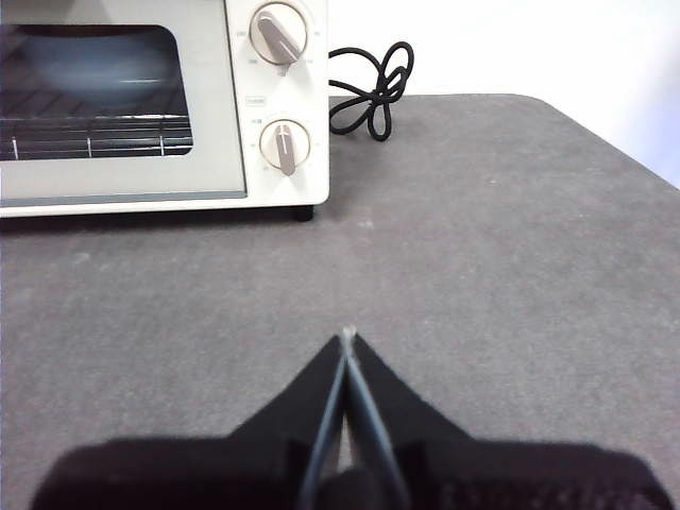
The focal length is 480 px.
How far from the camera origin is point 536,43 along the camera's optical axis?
729 millimetres

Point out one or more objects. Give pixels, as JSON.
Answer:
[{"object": "blue bowl", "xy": [107, 63]}, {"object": "oven", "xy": [160, 106]}, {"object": "coiled black power cord", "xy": [372, 96]}]

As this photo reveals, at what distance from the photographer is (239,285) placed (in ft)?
1.11

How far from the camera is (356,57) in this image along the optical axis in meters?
0.72

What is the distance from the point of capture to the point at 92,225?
395 millimetres

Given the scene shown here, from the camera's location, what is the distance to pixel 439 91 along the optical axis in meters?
0.76

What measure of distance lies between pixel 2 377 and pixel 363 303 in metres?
0.21

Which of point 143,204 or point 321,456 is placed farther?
point 143,204

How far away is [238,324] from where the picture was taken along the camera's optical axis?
30.4 cm

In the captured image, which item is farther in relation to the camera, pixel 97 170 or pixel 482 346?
pixel 97 170

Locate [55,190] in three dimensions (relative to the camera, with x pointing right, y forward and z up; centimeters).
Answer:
(-21.2, 34.9, 4.5)

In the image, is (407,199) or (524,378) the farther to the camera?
(407,199)

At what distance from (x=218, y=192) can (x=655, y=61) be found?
29.33 inches

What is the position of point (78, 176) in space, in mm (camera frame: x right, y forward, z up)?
(-194, 346, 55)

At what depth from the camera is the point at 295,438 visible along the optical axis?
78 millimetres

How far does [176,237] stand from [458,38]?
54.3 centimetres

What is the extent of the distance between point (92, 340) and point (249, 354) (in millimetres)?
94

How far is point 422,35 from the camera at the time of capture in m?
0.71
